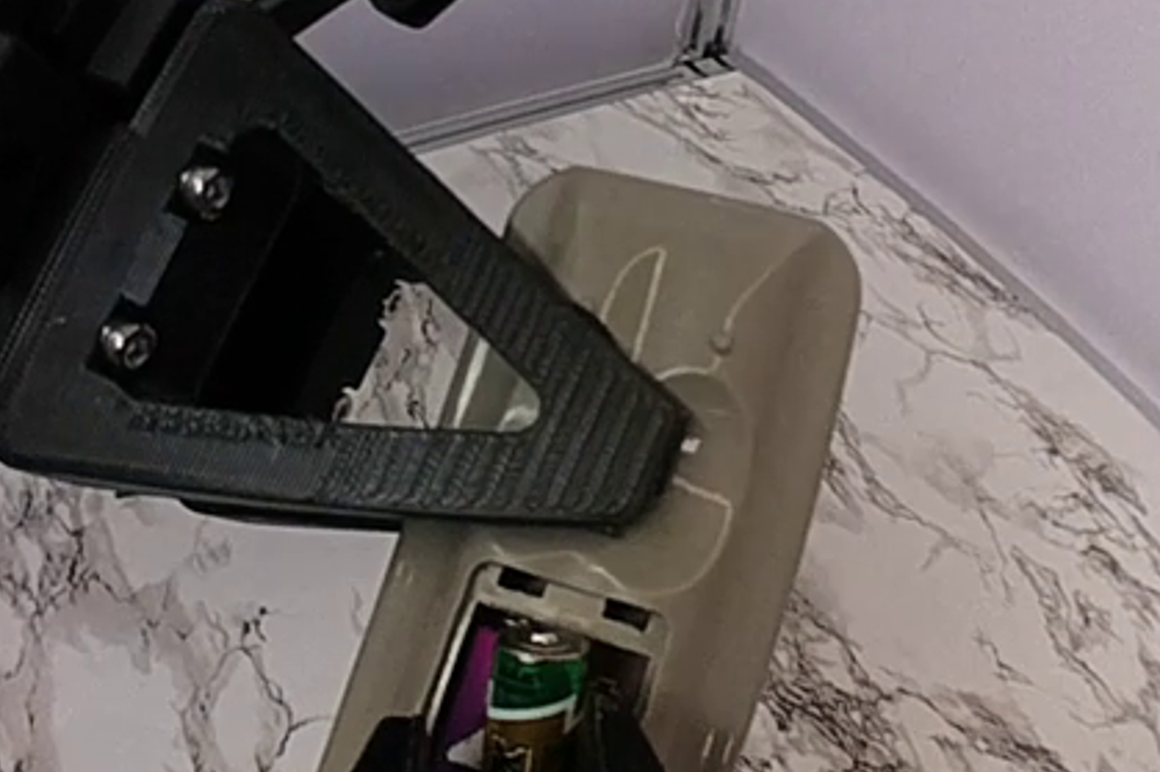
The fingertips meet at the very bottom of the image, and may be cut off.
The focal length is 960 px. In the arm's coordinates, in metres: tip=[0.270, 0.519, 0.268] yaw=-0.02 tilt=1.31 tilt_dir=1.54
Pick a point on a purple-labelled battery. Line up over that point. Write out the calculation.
Purple-labelled battery: at (463, 712)
Where the gripper would land: (502, 751)
Error right in the picture ≈ -0.003 m
Error up in the picture ≈ 0.007 m
Picture right, in the arm's axes = (cos(yaw), sin(yaw)) = (cos(-0.02), sin(-0.02)) = (1.000, -0.020)
Picture up, in the arm's axes = (-sin(yaw), cos(yaw)) = (0.020, 1.000)
Move = error right × picture right + error up × picture up = -0.003 × (1.000, -0.020) + 0.007 × (0.020, 1.000) = (-0.003, 0.007) m
New position = tip + move = (0.270, 0.519) + (-0.003, 0.007) = (0.267, 0.526) m
Length of the move = √((-0.003)² + 0.007²) = 0.008 m
Lined up before the move (within 0.02 m)? 0.008 < 0.02, so yes
